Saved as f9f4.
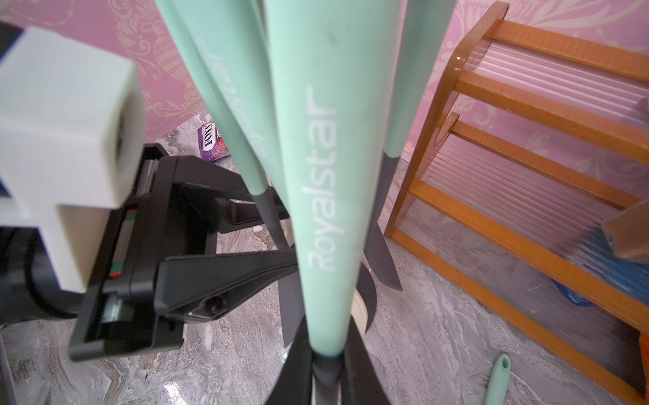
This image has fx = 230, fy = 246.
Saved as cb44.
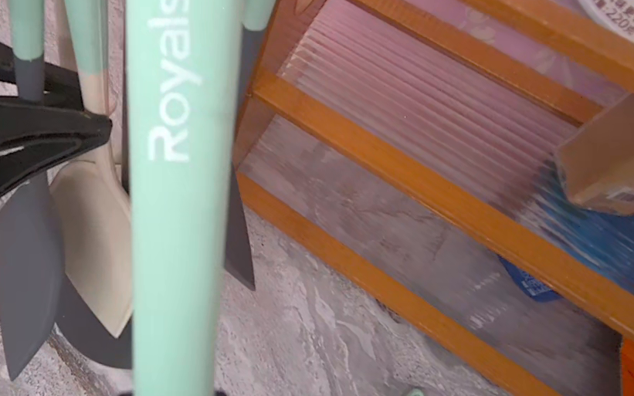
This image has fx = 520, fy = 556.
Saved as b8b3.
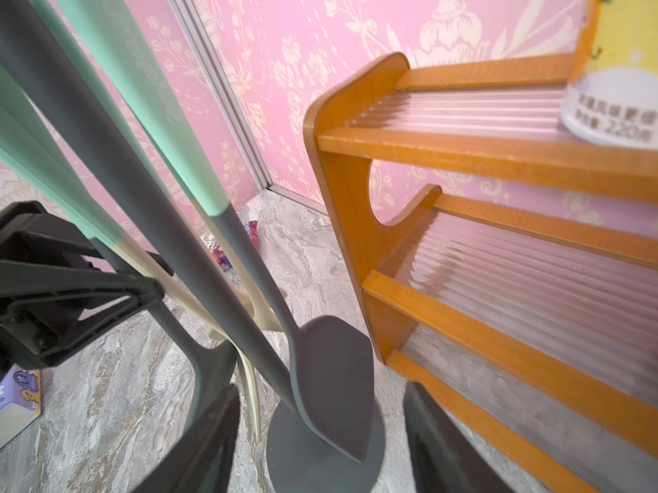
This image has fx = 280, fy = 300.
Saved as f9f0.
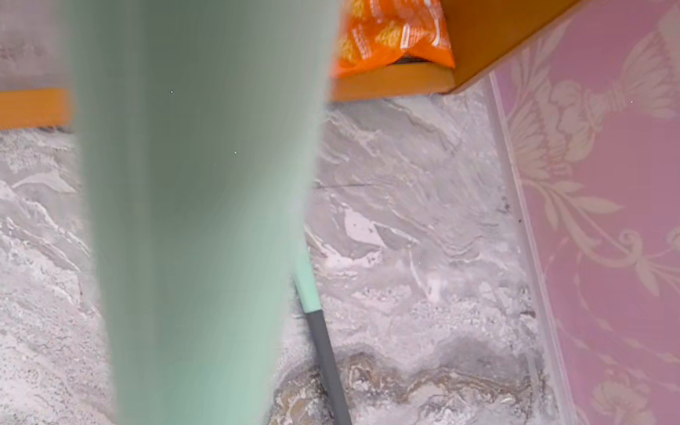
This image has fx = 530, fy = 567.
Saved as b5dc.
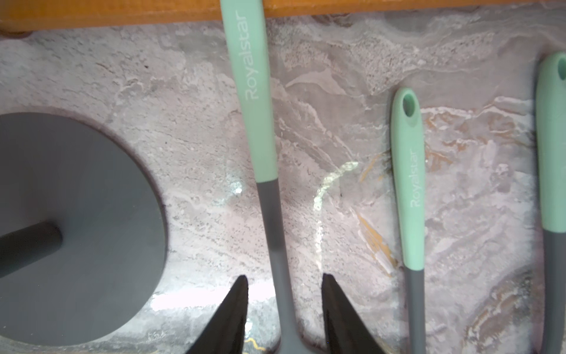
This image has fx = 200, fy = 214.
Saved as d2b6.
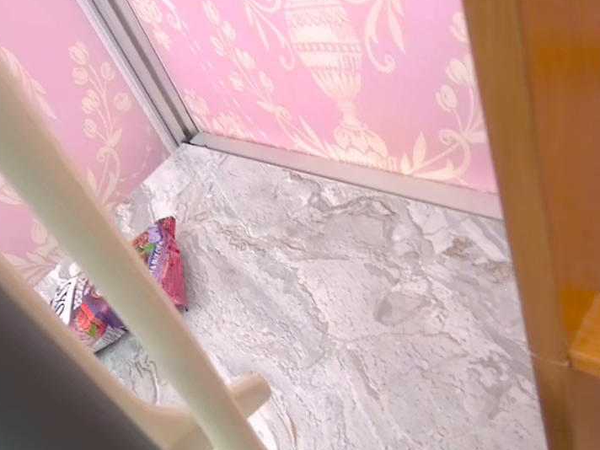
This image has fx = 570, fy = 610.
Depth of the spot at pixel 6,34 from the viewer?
Approx. 63.1 cm.

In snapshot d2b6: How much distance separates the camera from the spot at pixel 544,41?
Approx. 11.5 cm.

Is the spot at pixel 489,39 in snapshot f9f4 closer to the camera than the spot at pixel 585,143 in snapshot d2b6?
No.

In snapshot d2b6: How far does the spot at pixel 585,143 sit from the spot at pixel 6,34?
Approx. 65.5 cm.

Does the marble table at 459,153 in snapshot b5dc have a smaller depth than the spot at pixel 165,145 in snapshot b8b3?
No.

